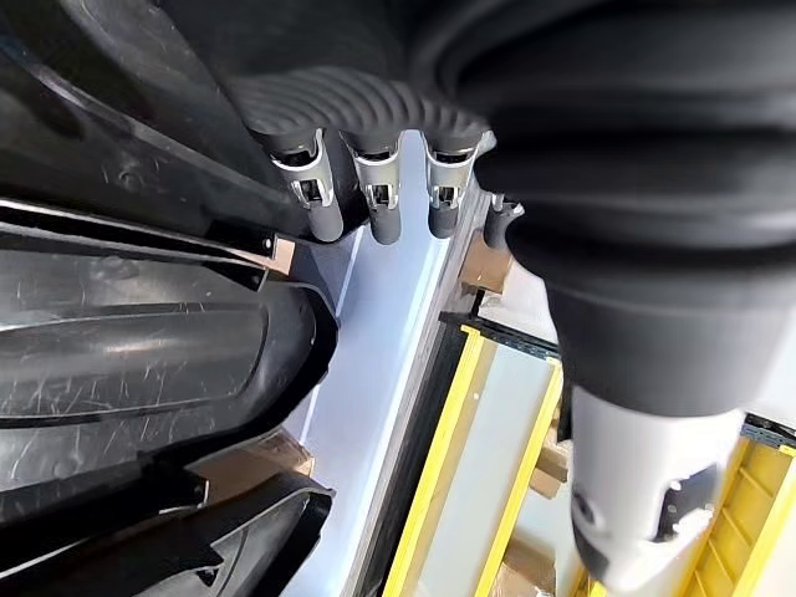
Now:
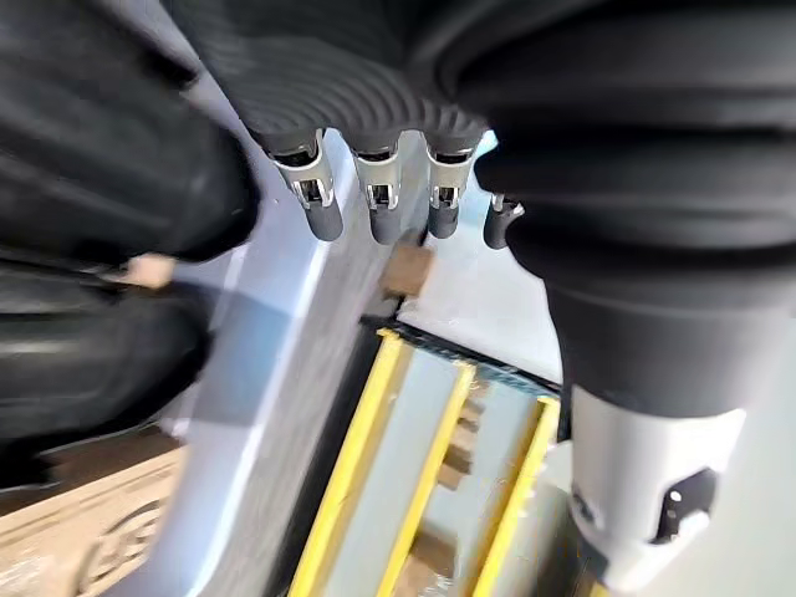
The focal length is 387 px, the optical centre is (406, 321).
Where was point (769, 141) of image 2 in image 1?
on the gripper
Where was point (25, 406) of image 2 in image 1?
[162, 406]
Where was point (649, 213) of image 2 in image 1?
on the gripper
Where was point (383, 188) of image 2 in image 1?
on the gripper
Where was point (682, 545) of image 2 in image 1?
on the gripper
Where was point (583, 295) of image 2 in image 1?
on the gripper
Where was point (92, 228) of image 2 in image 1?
[227, 200]
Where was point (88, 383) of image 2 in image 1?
[225, 380]
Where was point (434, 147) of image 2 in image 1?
on the gripper
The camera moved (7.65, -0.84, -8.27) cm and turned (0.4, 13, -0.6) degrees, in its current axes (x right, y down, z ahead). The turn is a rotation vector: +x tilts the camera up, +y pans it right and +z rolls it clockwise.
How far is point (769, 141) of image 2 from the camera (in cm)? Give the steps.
In image 1: it moves with the camera, so can't triangulate
Depth ~ 4.2 cm
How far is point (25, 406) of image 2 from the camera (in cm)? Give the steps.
In image 1: (162, 406)
Lens distortion: small
Without the rotation = (162, 406) rotated by (-0.4, -13, 0.6) degrees = (14, 423)
Shift in y = 423 - 406 = 17 px
Pixels from centre = 423 - 321 = 102 px
Depth = (focal length * move down - pixels from centre * move ahead) / shift = (387 * (-0.84) - 102 * (-8.27)) / 17 = (-325.08 - (-843.54)) / 17 = 518.46 / 17 = 30.5 cm
